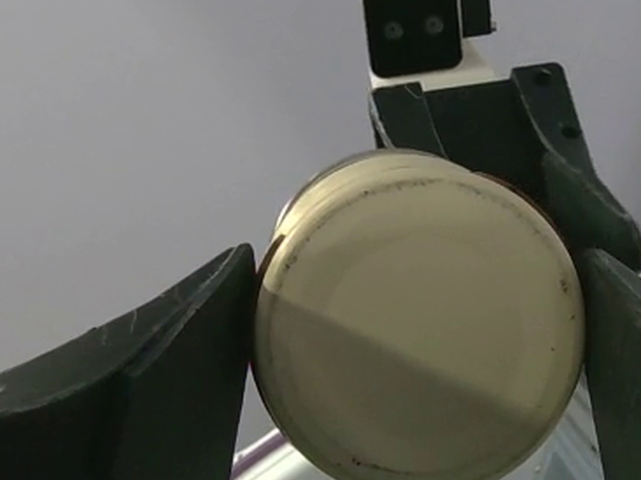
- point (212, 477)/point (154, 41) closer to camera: point (212, 477)
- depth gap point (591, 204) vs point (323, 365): 6.2 cm
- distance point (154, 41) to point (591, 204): 57.4 cm
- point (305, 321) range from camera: 13.2 cm
